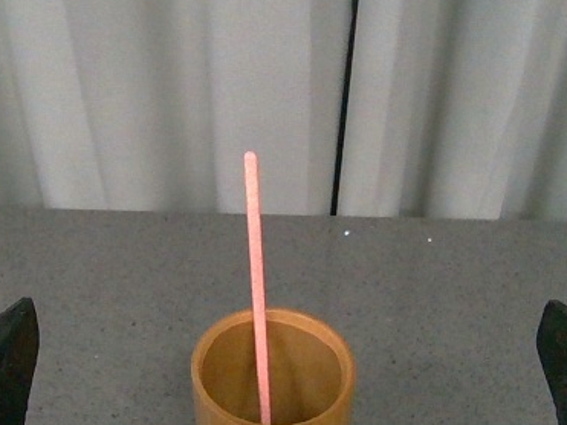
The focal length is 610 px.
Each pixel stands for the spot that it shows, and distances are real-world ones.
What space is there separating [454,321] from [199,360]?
11.45 inches

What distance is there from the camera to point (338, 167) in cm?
65.7

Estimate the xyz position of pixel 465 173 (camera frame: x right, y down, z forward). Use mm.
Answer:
(186, -41, 644)

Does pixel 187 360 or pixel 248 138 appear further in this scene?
pixel 248 138

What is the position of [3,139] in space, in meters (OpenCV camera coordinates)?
(-0.312, -0.081, 0.649)

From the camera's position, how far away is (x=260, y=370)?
32.3cm

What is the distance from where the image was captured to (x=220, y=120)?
23.74 inches

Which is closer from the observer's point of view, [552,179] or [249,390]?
[249,390]

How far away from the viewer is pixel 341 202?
2.172 feet

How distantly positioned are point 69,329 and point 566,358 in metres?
0.465

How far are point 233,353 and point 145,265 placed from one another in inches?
10.55

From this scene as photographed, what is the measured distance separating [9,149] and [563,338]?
0.667m

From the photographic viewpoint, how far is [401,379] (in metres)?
0.473

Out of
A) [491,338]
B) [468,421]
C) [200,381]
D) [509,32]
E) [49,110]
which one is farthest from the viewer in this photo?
[49,110]

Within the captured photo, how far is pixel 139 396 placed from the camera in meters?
0.446

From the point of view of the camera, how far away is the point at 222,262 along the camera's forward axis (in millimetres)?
584

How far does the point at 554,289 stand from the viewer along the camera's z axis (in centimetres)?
57.2

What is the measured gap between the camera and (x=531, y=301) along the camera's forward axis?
556 millimetres

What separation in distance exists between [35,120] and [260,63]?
0.243 metres

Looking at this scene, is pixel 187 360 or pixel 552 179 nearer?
pixel 187 360

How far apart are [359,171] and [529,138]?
0.576 feet

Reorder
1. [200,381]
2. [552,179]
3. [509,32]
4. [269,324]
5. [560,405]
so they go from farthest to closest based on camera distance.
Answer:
[552,179] > [509,32] > [269,324] > [200,381] > [560,405]

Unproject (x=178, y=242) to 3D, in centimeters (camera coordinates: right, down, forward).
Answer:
(-10.7, 3.0, 61.0)
